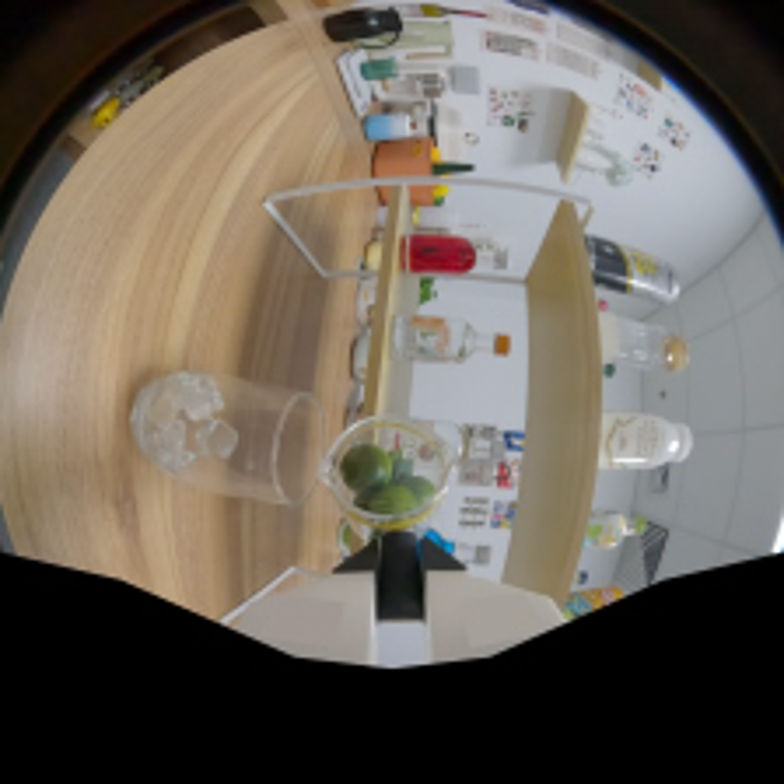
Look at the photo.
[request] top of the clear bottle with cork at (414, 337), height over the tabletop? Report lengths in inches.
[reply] It reaches 9.7 inches.
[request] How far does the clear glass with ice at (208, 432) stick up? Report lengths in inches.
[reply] I'd say 5.3 inches.
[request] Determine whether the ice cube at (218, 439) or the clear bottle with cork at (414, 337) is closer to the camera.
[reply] That's the ice cube.
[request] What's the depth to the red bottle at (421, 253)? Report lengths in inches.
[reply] I'd say 10.0 inches.
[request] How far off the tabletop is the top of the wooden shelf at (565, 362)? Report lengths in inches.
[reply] It reaches 12.6 inches.
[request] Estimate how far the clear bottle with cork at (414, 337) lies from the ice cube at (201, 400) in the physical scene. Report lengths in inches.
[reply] 6.3 inches or so.
